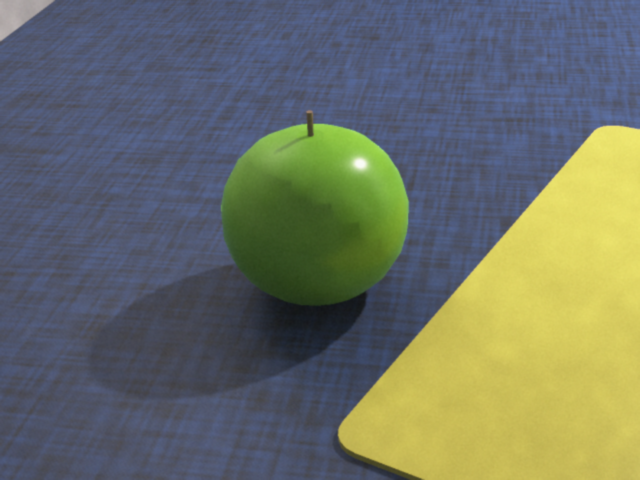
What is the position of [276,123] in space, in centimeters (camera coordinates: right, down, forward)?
(-2.5, -6.8, 58.7)

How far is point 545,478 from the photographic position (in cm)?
32.8

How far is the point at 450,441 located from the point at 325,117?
287 mm

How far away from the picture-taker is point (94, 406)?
0.373 meters

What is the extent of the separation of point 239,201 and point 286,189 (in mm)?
22

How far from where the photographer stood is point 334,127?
41.1 cm

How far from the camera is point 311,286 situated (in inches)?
15.48

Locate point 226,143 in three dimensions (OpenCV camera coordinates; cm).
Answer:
(-5.2, -5.4, 56.6)

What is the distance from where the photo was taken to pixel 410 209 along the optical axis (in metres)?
0.492

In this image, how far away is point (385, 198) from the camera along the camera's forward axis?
39.3cm

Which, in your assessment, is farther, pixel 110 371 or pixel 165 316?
pixel 165 316

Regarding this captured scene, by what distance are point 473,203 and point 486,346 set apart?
0.120 metres

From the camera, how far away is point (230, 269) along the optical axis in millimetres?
452

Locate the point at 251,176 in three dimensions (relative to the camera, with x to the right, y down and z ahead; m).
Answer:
(-0.027, -0.025, 0.393)

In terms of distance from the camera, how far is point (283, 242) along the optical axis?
0.384 meters

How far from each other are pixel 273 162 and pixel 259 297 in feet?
0.224

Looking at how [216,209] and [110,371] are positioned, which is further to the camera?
[216,209]

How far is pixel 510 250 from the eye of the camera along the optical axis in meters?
0.450

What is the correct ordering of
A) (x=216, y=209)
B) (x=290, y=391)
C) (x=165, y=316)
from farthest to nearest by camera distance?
(x=216, y=209)
(x=165, y=316)
(x=290, y=391)

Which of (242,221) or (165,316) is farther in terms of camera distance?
(165,316)

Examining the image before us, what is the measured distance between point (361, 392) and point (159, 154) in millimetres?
236

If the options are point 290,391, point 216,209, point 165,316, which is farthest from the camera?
point 216,209

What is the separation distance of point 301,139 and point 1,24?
1.383ft
